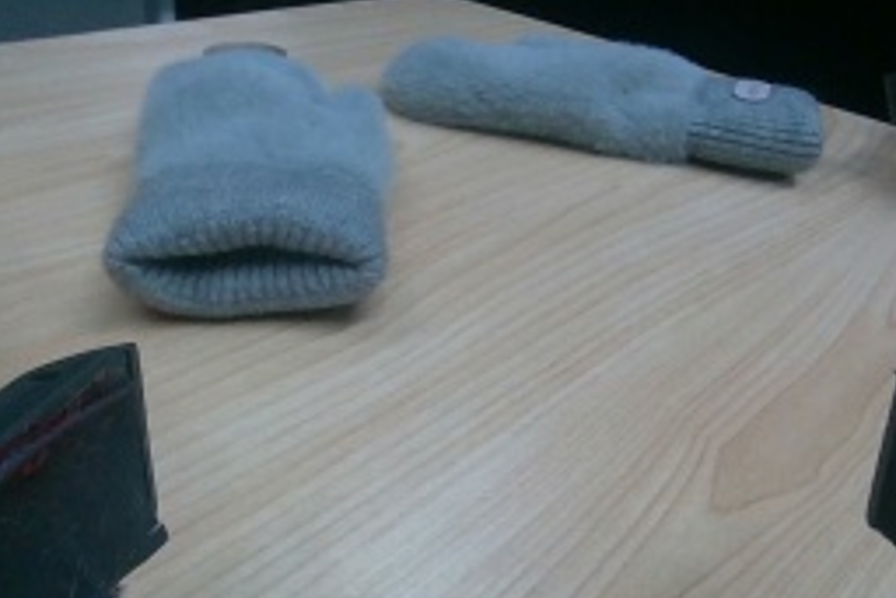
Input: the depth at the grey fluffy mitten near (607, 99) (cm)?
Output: That's 36.8 cm.
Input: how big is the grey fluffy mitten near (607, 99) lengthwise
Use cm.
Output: 21.2 cm or so.
